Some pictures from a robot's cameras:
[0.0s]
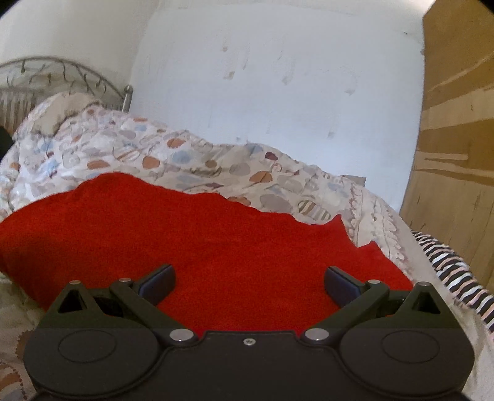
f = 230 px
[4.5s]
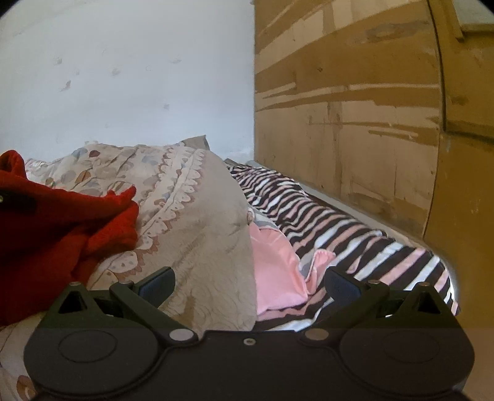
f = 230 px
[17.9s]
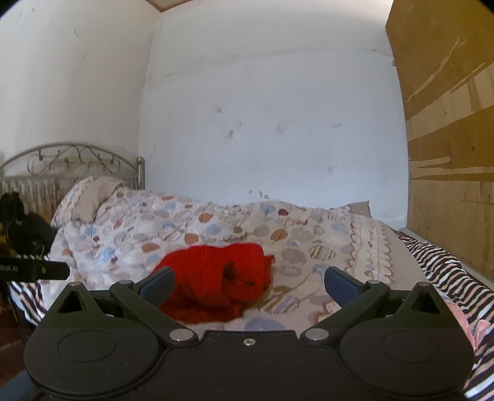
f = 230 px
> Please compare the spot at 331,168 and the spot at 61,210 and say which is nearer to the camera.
The spot at 61,210
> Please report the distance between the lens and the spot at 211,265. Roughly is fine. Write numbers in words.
Thirty-eight centimetres
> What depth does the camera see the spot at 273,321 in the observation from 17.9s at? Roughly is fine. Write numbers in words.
Thirty-four centimetres
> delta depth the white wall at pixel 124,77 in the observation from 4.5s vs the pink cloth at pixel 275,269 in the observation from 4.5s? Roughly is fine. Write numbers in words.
Ninety-two centimetres
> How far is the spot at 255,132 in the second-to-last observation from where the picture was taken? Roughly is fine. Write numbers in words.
One hundred fifty-one centimetres
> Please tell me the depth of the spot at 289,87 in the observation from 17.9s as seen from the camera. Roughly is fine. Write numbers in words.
One hundred fifty-five centimetres
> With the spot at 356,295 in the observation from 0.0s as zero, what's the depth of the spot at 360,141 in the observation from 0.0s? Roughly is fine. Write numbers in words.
One hundred twenty-one centimetres
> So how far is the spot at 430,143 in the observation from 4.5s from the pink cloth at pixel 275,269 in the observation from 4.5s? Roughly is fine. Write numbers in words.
Forty-five centimetres
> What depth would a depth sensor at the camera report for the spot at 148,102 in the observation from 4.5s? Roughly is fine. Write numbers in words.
One hundred twenty-nine centimetres
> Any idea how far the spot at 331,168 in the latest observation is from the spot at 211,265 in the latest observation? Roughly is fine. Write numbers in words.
One hundred thirty-eight centimetres
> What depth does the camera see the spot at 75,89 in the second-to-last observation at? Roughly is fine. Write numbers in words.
One hundred eight centimetres
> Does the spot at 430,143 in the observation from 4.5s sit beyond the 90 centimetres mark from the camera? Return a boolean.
False
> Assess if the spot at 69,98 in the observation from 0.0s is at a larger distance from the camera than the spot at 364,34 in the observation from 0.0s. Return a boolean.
False
